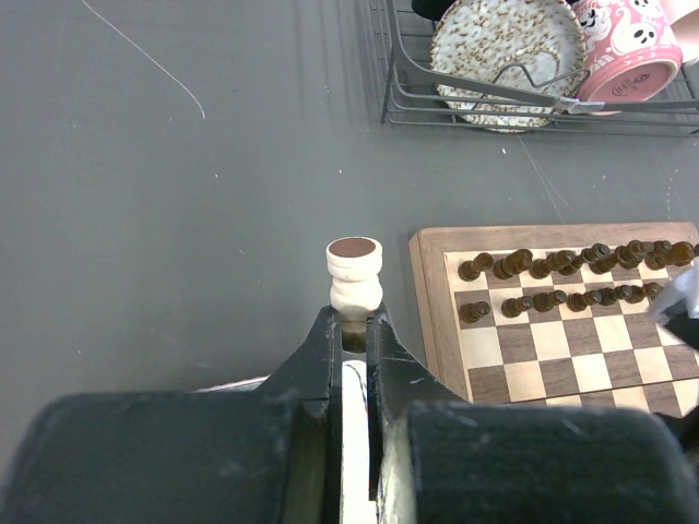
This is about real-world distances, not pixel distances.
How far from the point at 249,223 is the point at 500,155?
25.0 centimetres

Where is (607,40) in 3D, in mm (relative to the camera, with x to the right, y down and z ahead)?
(214, -188, 357)

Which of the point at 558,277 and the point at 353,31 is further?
the point at 353,31

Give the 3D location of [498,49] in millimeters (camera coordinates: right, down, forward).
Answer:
(117, -173, 344)

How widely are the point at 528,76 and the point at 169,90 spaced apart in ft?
0.991

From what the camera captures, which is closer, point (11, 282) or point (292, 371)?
point (292, 371)

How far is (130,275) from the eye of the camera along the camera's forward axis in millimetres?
314

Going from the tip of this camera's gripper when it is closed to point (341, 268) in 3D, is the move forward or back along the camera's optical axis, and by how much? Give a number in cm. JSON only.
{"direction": "back", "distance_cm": 2.1}

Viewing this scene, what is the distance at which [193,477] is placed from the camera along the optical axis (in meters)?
0.031

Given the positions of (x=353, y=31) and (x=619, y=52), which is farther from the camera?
(x=353, y=31)

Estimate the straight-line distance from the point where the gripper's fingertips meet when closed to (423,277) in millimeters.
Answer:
199

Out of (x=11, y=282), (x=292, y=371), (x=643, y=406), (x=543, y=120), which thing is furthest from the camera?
(x=543, y=120)

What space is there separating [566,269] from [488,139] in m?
0.150

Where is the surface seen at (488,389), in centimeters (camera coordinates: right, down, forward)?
(10.0, 9.5, 31.9)

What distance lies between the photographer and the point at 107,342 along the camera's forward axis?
298mm

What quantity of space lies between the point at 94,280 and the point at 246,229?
11.5 cm

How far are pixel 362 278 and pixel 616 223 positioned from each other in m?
0.394

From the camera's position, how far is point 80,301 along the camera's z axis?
0.302m

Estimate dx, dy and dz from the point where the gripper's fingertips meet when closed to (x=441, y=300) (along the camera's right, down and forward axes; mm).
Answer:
(67, 11, 184)

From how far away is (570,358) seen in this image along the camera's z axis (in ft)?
1.116

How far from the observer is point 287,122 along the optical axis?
38.0cm

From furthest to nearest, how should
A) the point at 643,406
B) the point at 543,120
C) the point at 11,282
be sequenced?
the point at 543,120 > the point at 643,406 > the point at 11,282

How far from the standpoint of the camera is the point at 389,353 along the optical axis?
10.0 cm

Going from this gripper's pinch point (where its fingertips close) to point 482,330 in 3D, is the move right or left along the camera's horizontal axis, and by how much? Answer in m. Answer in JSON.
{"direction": "right", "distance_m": 0.098}

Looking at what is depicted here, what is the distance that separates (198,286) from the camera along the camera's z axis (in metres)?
0.322

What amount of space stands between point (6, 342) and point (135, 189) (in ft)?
0.451

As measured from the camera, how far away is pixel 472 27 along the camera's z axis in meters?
0.321
